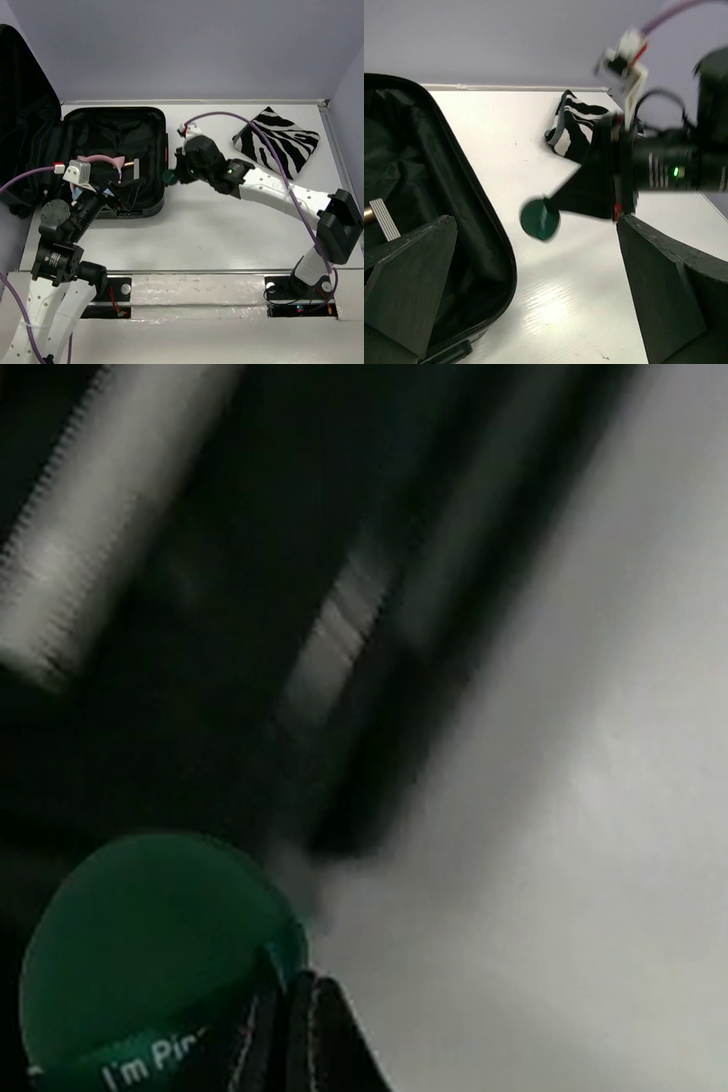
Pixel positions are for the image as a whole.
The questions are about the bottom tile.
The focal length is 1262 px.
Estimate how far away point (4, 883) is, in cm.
33.2
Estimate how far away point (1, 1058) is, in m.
0.255
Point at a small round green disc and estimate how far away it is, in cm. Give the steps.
Pixel: (153, 978)
Opposite edges: (25, 1060), (254, 863)
Apparent size = sqrt((254 - 25)**2 + (1060 - 863)**2) = 302 px
Actual size ~ 3.9 cm
Depth = focal length * actual size / apparent size = 1262 * 3.9 / 302 = 16.3 cm
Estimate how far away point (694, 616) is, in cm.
30.3
